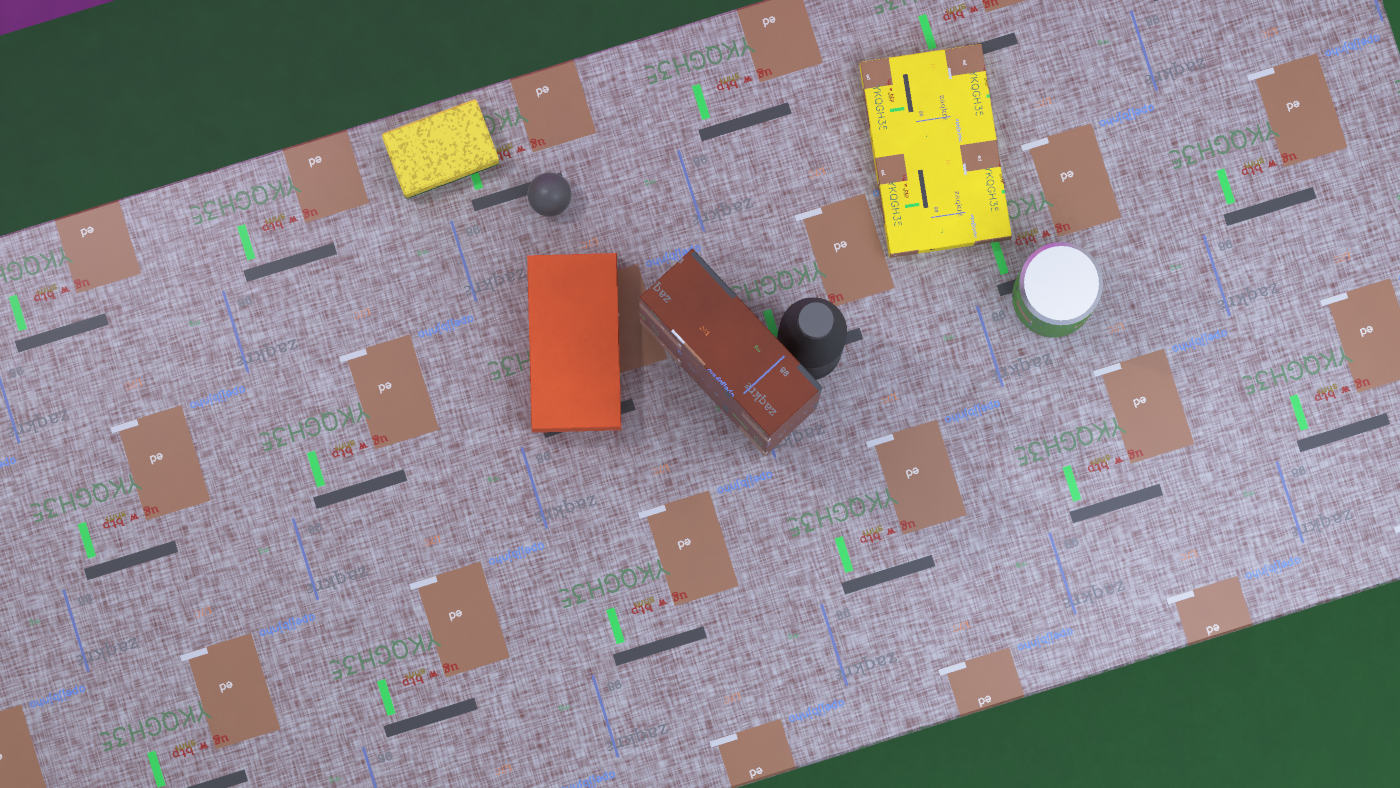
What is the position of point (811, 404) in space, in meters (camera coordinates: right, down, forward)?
(0.098, 0.009, 5.044)

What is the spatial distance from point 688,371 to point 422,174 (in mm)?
297

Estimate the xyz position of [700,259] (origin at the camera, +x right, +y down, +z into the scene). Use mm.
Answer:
(0, -116, 4969)

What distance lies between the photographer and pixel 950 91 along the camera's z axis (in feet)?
16.95

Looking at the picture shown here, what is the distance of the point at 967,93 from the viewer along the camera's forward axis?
516.8cm

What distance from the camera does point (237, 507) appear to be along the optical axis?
16.896 ft

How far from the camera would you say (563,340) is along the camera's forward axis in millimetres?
5131

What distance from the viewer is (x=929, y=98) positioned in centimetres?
516.7

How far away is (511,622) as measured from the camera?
514.2 centimetres

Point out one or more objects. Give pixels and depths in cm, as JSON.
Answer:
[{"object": "ball", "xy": [549, 194], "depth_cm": 513.9}]

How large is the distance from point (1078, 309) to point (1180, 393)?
16.2 cm

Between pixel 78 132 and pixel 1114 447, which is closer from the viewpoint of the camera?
pixel 1114 447

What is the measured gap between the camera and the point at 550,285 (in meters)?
5.14

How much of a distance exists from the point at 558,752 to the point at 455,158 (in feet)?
1.77

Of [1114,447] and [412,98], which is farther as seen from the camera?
[412,98]

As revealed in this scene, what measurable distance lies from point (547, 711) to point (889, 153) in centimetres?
58.8

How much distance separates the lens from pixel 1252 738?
601.0 centimetres
